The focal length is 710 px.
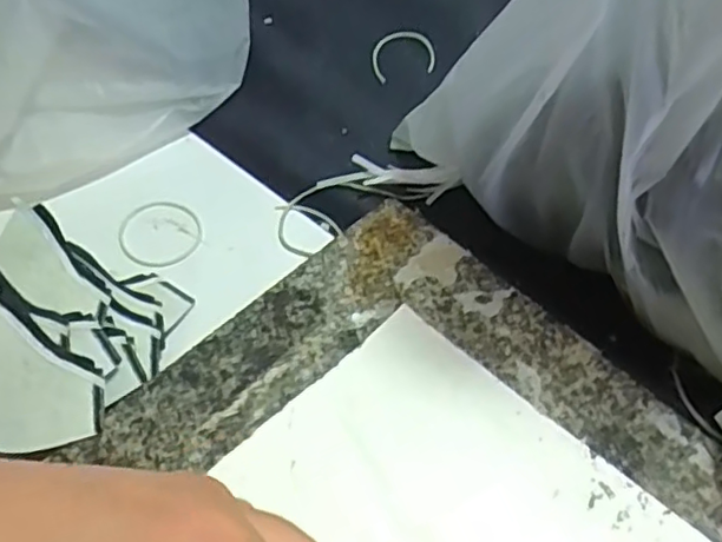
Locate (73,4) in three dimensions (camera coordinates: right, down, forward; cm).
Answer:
(-15.4, -14.3, 38.0)

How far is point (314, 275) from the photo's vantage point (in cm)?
36.9

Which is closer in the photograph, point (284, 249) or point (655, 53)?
point (655, 53)

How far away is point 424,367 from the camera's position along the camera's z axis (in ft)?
1.120

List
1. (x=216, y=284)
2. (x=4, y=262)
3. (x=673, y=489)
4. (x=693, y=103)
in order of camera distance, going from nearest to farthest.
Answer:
(x=693, y=103), (x=673, y=489), (x=4, y=262), (x=216, y=284)

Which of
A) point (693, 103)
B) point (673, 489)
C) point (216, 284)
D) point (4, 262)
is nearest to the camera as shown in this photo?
point (693, 103)

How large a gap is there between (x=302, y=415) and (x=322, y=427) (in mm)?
11

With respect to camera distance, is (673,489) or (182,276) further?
(182,276)

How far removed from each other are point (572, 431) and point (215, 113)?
0.299m

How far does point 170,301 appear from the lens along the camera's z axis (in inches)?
15.23

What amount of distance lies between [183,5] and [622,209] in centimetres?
29.0

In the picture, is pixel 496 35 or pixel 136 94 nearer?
pixel 496 35

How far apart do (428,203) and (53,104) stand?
23.0cm

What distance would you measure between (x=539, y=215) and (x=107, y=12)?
26.3cm

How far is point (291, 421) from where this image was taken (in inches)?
12.77

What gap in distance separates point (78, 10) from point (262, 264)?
170mm

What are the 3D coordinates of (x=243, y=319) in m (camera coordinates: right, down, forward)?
(-0.059, 0.024, 0.353)

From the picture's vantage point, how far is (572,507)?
0.306 meters

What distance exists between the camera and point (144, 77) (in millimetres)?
432

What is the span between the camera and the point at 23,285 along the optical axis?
13.88 inches

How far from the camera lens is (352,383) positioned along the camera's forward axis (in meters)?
0.335

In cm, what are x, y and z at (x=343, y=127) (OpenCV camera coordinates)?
(-1.1, -9.5, 47.0)

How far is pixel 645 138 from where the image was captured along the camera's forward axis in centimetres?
30.1
